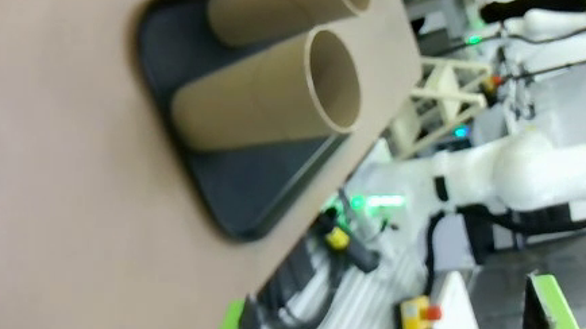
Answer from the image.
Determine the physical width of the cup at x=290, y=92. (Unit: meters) 0.071m.
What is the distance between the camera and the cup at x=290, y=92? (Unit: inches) 14.0in.
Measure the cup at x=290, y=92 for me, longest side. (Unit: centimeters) 17.0cm.
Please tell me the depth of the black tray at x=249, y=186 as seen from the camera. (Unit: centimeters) 50.8cm.
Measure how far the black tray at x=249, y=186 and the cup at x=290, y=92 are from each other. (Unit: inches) 7.5in.
